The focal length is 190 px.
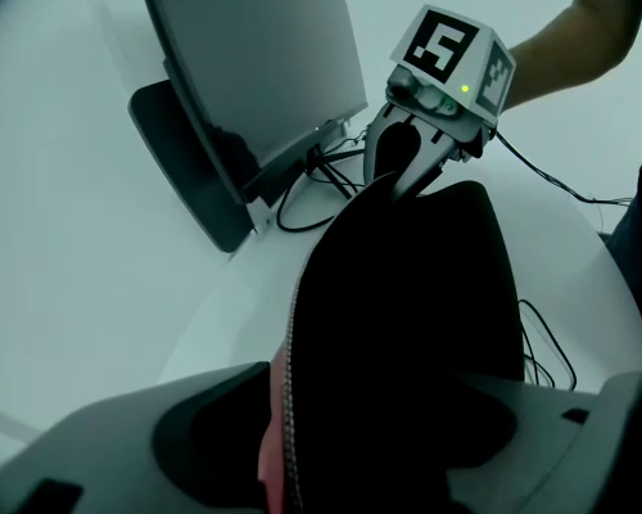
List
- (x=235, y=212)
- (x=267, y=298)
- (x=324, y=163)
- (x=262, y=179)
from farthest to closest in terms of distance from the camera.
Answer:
1. (x=324, y=163)
2. (x=235, y=212)
3. (x=267, y=298)
4. (x=262, y=179)

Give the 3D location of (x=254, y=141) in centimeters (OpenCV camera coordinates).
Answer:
(-6.7, -11.5, 17.6)

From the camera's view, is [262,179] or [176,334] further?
[176,334]

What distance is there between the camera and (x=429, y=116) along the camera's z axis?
0.470 feet

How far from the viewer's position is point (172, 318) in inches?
9.35

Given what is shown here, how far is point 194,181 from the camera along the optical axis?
0.213 metres

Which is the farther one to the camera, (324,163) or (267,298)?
(324,163)

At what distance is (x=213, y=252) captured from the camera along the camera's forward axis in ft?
0.964

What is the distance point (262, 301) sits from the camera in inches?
9.25

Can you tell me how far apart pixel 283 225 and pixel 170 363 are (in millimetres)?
272

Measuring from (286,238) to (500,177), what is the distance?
0.445 m

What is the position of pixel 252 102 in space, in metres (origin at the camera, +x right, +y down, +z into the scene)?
(-0.071, -0.155, 0.163)

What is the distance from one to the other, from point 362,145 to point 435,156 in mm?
483

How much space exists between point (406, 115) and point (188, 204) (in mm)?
265

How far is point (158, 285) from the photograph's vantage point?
222mm

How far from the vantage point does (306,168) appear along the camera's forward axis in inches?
18.39

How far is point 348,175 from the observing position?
1.385 ft

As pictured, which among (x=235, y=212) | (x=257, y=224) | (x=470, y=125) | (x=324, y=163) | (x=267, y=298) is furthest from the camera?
(x=324, y=163)

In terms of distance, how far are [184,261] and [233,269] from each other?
7.4 centimetres

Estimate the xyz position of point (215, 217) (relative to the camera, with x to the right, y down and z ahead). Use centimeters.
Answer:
(-14.6, -5.5, 25.1)

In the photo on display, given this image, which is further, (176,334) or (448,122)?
(176,334)

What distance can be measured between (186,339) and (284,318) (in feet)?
0.491

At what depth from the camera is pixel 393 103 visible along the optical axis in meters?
0.166
